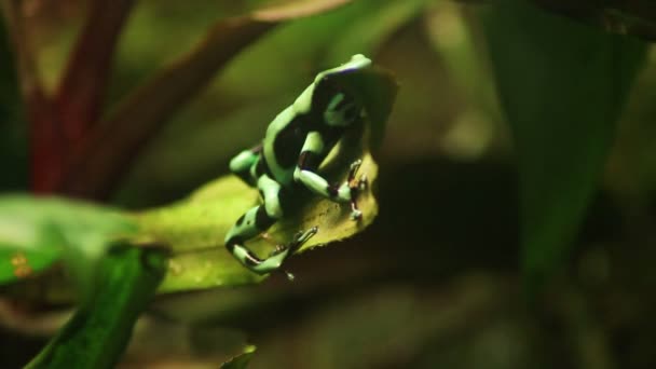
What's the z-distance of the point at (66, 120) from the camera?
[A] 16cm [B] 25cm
[B] 25cm
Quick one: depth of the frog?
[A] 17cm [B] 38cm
[A] 17cm
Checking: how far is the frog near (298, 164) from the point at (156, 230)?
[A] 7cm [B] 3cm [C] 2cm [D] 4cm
[D] 4cm
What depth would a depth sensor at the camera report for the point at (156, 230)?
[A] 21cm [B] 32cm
[A] 21cm
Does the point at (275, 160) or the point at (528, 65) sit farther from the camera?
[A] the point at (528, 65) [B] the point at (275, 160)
[A] the point at (528, 65)
